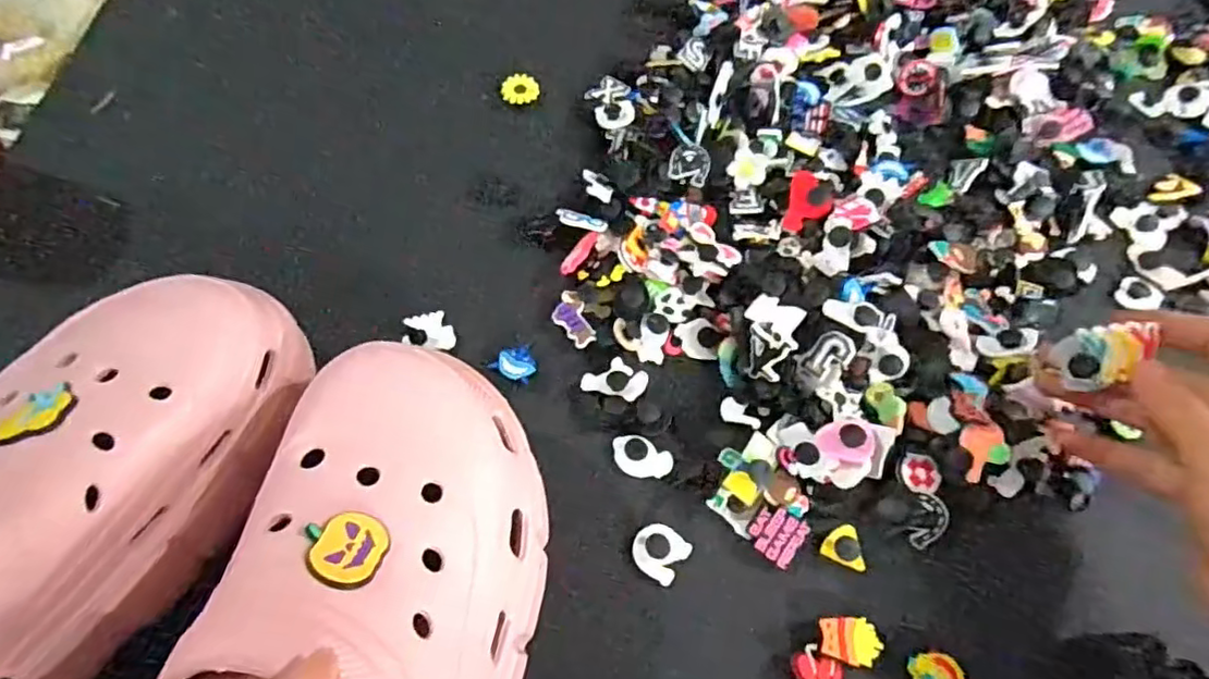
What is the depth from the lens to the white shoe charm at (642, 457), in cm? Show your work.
Opposite edges: (612, 458), (674, 458)
Actual size across the line of sight: about 3.1 cm
Size in pixels = 674 - 612 = 62 px
Focal length: about 660 px
Distance from the camera = focal length * actual size / size in pixels = 660 * 3.1 / 62 = 33.0 cm
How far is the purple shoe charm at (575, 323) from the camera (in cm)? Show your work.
Opposite edges: (559, 301), (594, 341)
Actual size across the line of sight: about 2.9 cm
Size in pixels = sqrt((594 - 559)^2 + (341 - 301)^2) = 53 px
Distance from the camera = focal length * actual size / size in pixels = 660 * 2.9 / 53 = 36.1 cm
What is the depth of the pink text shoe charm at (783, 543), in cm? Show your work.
Opposite edges: (805, 519), (772, 564)
Actual size across the line of sight: about 2.7 cm
Size in pixels = sqrt((805 - 772)^2 + (564 - 519)^2) = 56 px
Distance from the camera = focal length * actual size / size in pixels = 660 * 2.7 / 56 = 31.8 cm
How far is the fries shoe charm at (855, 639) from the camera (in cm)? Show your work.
Opposite edges: (819, 644), (884, 644)
Actual size across the line of sight: about 2.9 cm
Size in pixels = 884 - 819 = 65 px
Distance from the camera = focal length * actual size / size in pixels = 660 * 2.9 / 65 = 29.4 cm
